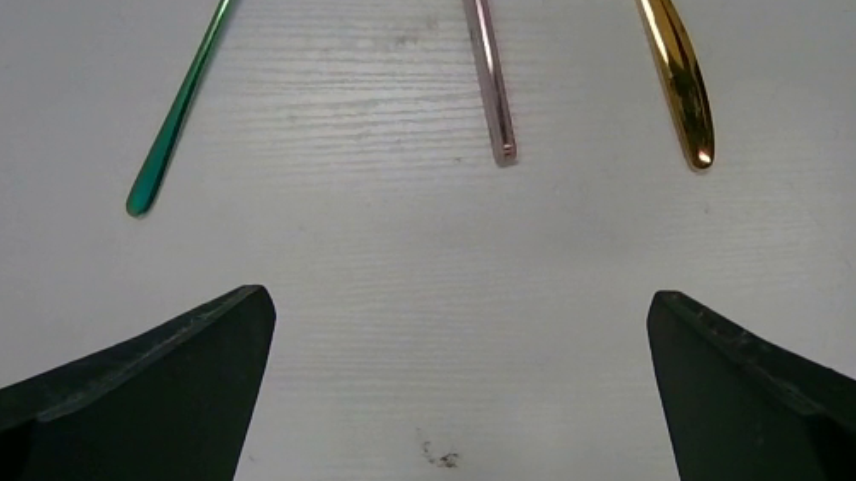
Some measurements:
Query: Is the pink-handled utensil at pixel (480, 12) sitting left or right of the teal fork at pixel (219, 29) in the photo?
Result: Right
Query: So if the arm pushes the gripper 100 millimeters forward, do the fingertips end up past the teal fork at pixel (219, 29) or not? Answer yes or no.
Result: No
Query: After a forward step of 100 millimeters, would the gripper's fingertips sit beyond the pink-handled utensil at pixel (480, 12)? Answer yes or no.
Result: No
